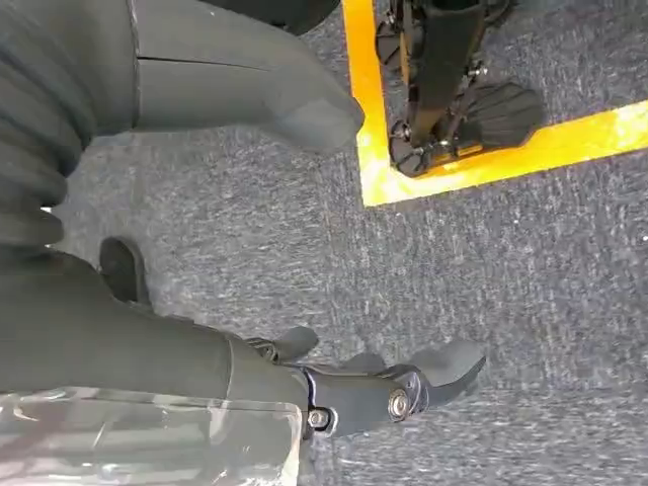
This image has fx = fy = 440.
**What is the true 3D distance from the point at column 594, row 190 to the point at column 555, row 69?**
Looks like 0.163 m.

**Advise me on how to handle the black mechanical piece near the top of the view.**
Hold it by a solid, rigid section and keep fingers clear of its joints, where they could get pinched.

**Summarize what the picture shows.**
Grey robotic fingers reach over a grey carpet, with a corner of yellow tape and a black mechanical piece with bolts and joints near the top.

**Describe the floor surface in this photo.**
The floor is covered in grey, flecked carpet.

